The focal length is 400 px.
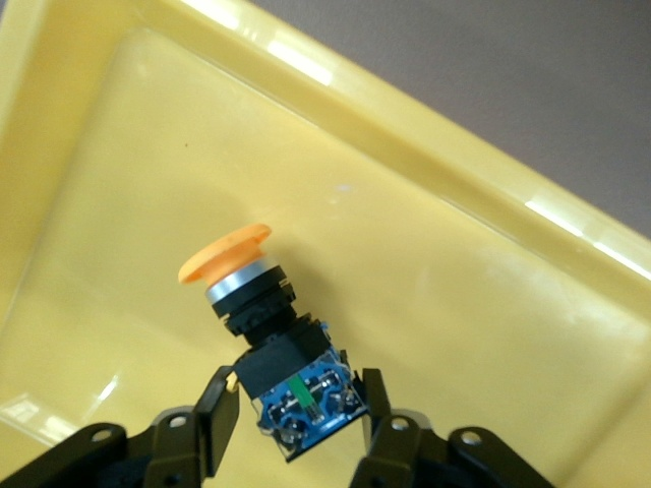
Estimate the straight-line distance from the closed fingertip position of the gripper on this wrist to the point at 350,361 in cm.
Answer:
3.5

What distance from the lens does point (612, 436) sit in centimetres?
18.6

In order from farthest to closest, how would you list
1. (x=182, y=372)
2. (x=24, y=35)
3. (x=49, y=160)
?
(x=182, y=372), (x=49, y=160), (x=24, y=35)

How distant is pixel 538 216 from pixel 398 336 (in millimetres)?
81

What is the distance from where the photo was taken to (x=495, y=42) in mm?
159

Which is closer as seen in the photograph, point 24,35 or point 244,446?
point 24,35

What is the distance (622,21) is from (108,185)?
9.00 inches

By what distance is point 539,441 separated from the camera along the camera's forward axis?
0.19 m

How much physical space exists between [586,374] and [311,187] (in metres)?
0.16

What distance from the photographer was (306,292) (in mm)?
186

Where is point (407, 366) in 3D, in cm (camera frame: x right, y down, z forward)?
(3.8, 5.8, 19.0)

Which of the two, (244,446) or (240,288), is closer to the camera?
(240,288)

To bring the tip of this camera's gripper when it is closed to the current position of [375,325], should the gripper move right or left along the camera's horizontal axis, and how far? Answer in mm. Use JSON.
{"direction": "right", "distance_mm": 33}

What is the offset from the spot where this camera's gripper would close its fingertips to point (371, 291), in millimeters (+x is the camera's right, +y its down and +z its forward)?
(31, -38, 20)

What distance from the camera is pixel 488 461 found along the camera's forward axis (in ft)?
0.32

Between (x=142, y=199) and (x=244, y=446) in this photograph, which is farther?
(x=244, y=446)

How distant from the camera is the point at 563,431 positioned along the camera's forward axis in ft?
0.62

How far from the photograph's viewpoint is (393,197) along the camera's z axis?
17.4 cm

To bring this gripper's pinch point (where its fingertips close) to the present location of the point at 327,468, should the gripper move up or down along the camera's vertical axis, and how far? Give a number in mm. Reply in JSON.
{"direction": "down", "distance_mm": 56}

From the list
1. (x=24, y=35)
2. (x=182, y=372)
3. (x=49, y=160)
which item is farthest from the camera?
(x=182, y=372)

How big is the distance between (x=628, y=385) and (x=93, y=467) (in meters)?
0.22

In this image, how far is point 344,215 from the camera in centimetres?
17.8

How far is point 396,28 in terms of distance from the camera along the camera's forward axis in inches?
6.33

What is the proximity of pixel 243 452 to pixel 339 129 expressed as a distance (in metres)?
0.17

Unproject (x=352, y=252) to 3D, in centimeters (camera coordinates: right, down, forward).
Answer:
(1.1, 0.3, 18.1)

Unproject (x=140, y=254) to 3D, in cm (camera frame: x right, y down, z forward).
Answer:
(-9.0, 0.4, 18.8)

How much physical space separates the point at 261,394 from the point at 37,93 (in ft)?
0.49
